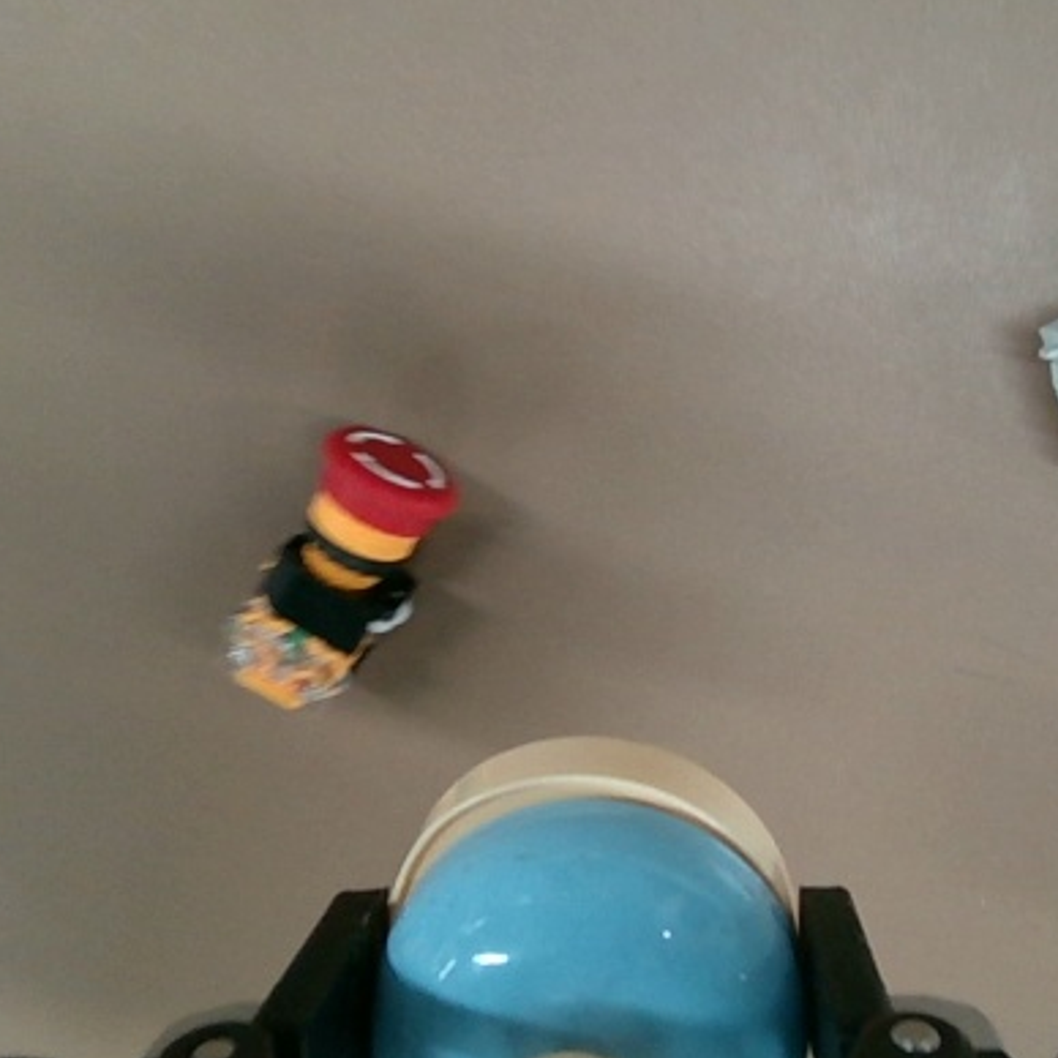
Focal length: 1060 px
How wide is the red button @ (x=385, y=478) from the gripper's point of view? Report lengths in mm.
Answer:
About 36 mm.
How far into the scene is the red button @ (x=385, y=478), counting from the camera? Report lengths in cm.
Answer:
Roughly 27.5 cm from the viewpoint.
